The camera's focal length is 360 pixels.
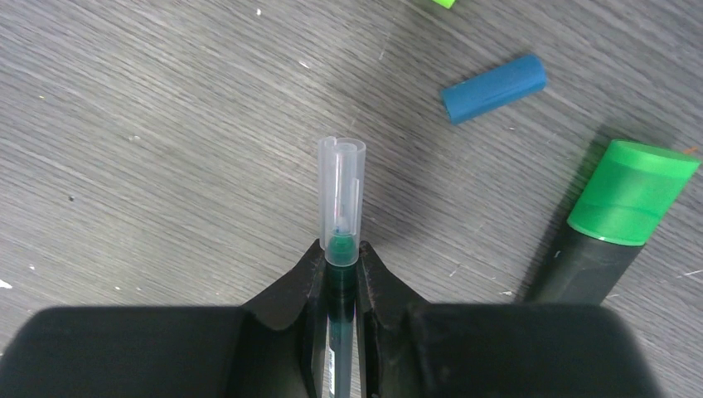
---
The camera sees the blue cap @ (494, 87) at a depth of 11.4 centimetres.
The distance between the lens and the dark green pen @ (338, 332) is 11.9 centimetres.
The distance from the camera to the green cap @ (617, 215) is 12.2 centimetres.
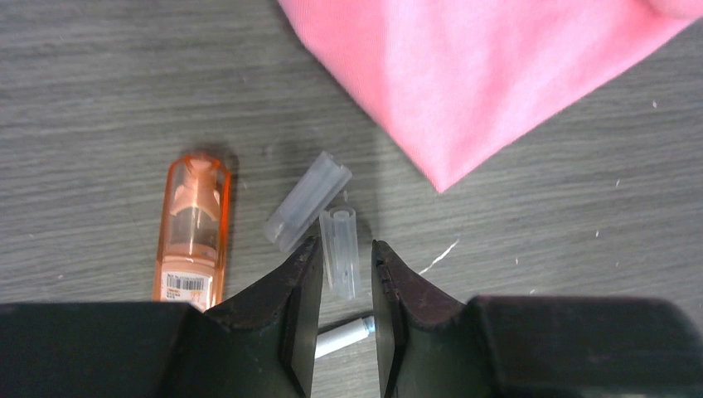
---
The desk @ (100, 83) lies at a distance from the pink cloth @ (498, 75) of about 13.2 centimetres.
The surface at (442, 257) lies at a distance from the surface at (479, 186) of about 3.7 centimetres.
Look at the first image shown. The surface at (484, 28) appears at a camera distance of 11.4 centimetres.
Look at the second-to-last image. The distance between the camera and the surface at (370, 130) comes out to 13.2 centimetres.
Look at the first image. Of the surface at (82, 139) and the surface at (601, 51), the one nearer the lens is the surface at (601, 51).
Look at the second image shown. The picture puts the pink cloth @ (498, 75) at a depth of 12.3 centimetres.
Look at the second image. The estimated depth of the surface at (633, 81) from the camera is 14.4 centimetres.
